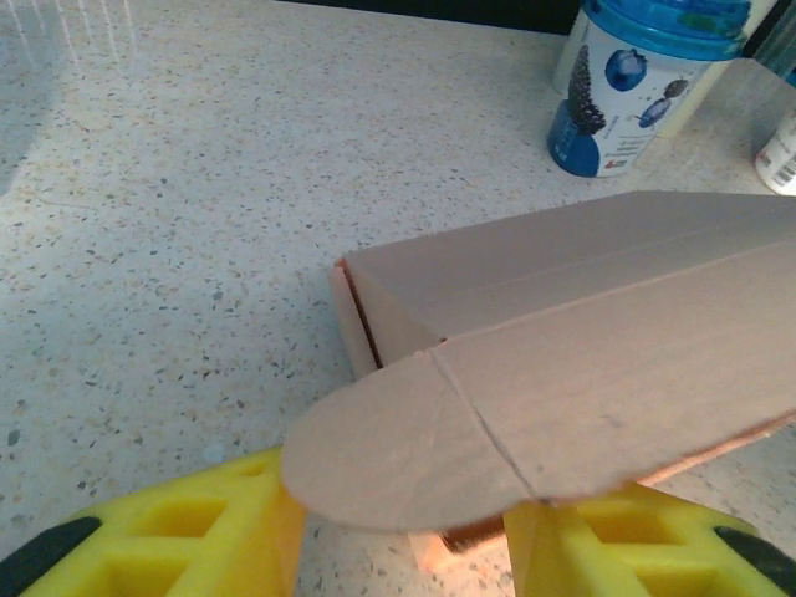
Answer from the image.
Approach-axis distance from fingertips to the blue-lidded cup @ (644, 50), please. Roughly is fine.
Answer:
About 23 centimeters.
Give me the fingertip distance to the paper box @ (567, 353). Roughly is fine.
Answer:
About 4 centimeters.
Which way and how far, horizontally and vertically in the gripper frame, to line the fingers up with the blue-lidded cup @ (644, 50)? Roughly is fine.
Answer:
Right by 13 centimeters / up by 7 centimeters.
